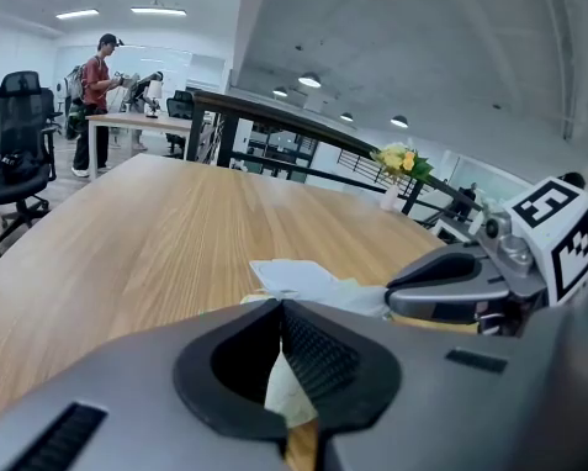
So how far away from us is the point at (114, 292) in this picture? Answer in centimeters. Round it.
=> Looks like 15 centimeters.
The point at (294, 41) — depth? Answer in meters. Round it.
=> 2.84 meters, roughly.
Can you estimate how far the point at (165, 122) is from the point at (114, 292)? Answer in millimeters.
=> I get 1860 millimeters.
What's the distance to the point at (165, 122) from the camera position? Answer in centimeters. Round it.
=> Depth: 129 centimeters.
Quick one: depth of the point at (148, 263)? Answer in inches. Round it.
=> 8 inches.
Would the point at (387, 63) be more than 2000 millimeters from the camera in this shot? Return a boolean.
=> true
